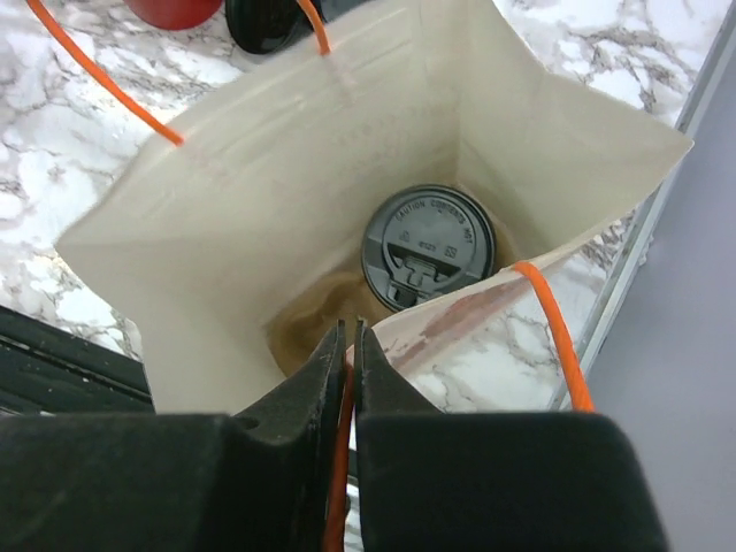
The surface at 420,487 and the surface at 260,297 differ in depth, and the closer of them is the surface at 420,487.
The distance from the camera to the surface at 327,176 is 10 in.
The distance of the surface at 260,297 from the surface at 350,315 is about 3 in.
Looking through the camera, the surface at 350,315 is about 14 in away.
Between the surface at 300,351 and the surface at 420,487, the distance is 13 in.
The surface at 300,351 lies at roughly 14 in from the camera.
